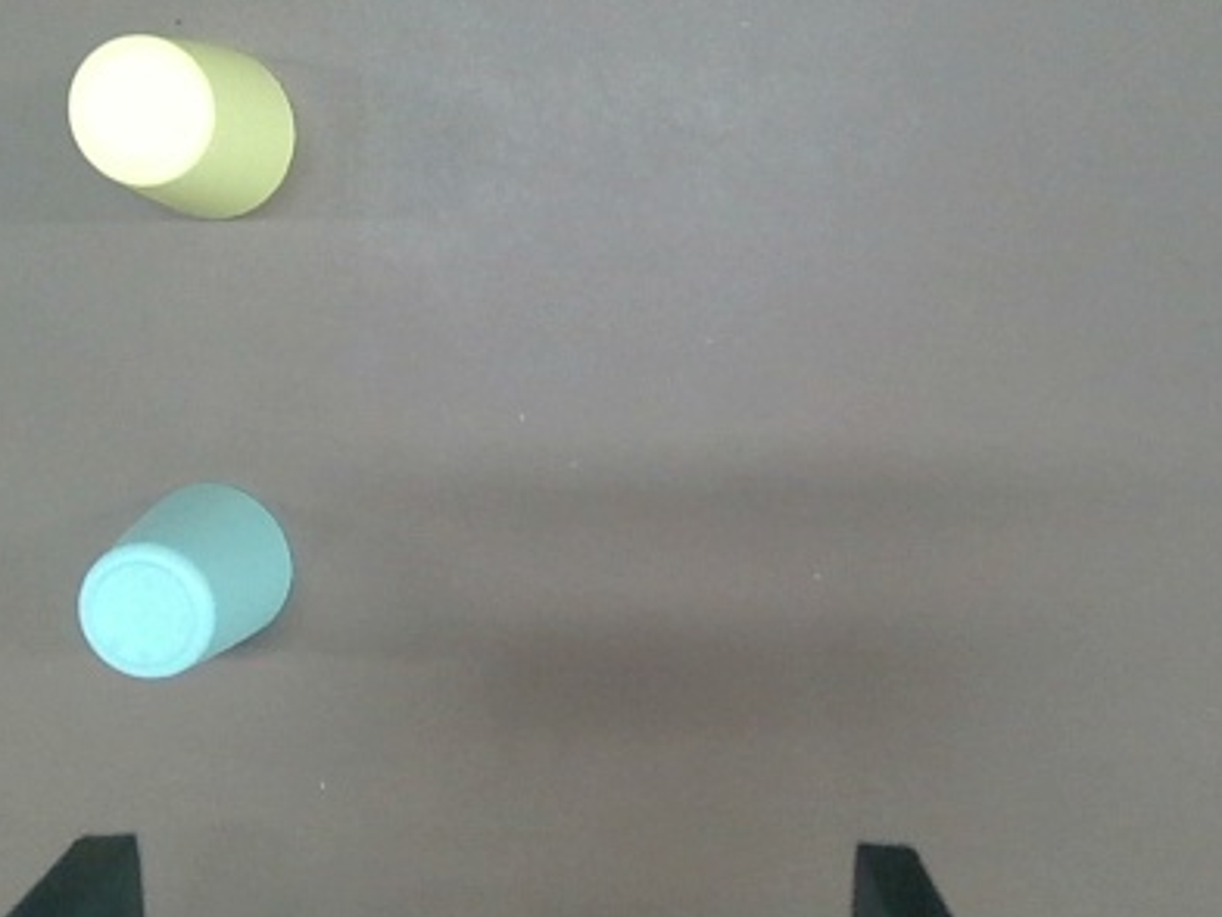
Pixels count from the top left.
how long the blue cup at 197,575 is in cm? Round it.
Answer:
10 cm
I'm wondering whether the small yellow plastic cup at 179,116 is less wide than 4 cm. Return a boolean.
Answer:
false
With the gripper opened to 3 cm, will the blue cup at 197,575 fit between the fingers? Return a boolean.
Answer:
false
